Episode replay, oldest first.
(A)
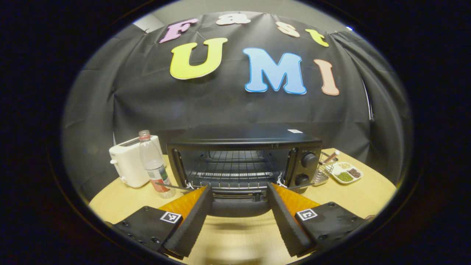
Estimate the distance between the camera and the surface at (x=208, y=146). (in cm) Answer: About 22.0 centimetres.
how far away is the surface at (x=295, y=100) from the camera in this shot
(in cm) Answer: It's 53.9 centimetres away.
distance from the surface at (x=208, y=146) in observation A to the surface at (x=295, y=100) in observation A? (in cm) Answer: I get 53.9 centimetres.
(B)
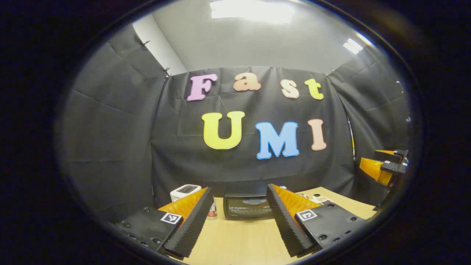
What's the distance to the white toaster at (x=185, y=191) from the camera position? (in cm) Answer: The camera is 55.1 centimetres from the white toaster at (x=185, y=191).
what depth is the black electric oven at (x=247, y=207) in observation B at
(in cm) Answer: The depth is 49.3 centimetres.
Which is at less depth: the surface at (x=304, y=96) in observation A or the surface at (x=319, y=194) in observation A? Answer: The surface at (x=319, y=194) in observation A is in front.
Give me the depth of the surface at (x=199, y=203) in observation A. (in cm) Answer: I'd estimate 9.5 centimetres.
